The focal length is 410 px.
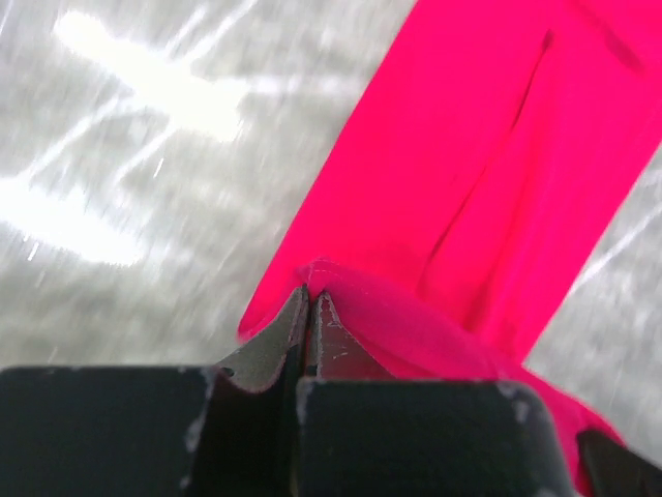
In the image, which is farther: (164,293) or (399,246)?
(399,246)

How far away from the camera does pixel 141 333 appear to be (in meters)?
0.240

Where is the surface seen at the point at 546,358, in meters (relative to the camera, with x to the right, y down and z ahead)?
(0.171, 0.085, 0.316)

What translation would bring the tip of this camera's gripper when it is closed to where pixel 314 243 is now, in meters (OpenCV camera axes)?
(-0.003, -0.022, 0.103)

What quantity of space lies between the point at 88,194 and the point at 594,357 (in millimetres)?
385

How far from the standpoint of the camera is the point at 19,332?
22.4 cm

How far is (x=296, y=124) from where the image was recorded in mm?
244

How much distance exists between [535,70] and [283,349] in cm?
27.6

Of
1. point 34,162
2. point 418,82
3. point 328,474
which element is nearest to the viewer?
point 328,474

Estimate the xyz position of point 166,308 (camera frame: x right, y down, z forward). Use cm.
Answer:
(-9.8, 3.4, 24.1)

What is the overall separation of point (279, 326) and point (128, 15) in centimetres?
20.5

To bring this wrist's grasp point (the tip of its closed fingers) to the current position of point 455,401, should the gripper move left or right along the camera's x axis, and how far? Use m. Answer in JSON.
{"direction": "right", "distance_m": 0.016}

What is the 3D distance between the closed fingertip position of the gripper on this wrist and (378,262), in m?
0.118

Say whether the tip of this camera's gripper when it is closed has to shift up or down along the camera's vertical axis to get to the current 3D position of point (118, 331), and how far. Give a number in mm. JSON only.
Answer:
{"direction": "down", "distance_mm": 30}

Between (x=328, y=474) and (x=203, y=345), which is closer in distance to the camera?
(x=328, y=474)

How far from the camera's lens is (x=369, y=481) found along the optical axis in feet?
0.094

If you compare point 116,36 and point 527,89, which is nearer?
point 116,36

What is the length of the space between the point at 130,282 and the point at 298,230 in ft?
0.336

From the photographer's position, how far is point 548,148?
27.6 cm

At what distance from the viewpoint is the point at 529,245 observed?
0.282 m

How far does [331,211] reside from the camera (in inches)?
9.95

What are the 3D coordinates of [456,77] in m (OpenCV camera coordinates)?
(0.081, -0.111, 0.258)

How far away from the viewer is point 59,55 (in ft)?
0.687

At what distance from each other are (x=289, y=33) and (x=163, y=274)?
159 millimetres

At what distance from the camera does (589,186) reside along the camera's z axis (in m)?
0.292

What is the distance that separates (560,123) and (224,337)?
0.873ft

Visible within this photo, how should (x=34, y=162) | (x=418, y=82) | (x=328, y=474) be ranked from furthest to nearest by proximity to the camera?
(x=418, y=82) > (x=34, y=162) > (x=328, y=474)
